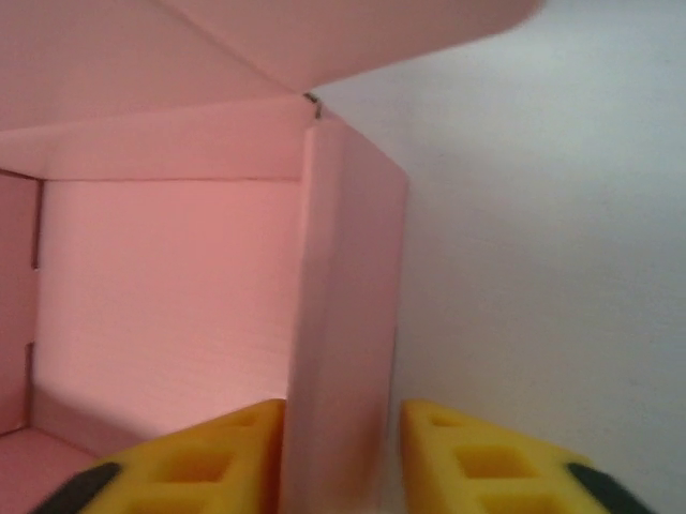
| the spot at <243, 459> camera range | 66 mm. |
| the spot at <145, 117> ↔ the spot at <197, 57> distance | 31 mm. |
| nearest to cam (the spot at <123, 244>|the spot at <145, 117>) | The spot at <145, 117>. |
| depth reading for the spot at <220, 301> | 125 mm. |
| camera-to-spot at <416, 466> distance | 76 mm. |
